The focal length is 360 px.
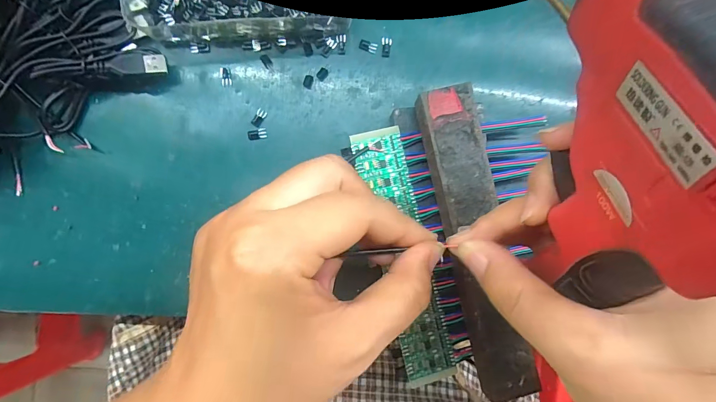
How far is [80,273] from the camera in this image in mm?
239

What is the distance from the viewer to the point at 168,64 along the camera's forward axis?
241 mm

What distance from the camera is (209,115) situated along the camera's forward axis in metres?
0.24

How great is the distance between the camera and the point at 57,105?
22.9 cm

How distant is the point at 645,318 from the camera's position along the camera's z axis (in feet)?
0.40

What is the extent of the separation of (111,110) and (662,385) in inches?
12.41

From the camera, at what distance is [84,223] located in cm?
24.1

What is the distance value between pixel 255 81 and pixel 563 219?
20.2 cm

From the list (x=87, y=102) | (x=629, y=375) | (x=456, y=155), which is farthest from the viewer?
(x=87, y=102)

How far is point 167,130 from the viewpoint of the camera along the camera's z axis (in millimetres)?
241

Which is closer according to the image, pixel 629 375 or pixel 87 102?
pixel 629 375

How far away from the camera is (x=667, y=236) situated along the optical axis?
0.09 metres

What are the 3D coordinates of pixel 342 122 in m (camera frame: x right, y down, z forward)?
(-0.010, -0.054, 0.248)

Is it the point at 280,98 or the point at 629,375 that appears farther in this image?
the point at 280,98

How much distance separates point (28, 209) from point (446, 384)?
0.32 metres

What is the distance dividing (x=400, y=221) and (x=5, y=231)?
267 millimetres

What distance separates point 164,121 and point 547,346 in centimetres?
25.0

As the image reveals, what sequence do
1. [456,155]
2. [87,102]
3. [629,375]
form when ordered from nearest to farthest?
[629,375] < [456,155] < [87,102]

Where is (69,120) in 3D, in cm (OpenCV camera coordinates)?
(-18.8, -5.3, 23.5)

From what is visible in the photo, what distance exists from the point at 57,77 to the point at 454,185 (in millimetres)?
253

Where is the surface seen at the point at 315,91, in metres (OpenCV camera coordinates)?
(-0.029, -0.075, 0.246)

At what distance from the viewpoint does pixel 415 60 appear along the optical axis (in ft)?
0.83

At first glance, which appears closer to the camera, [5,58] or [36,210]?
[5,58]
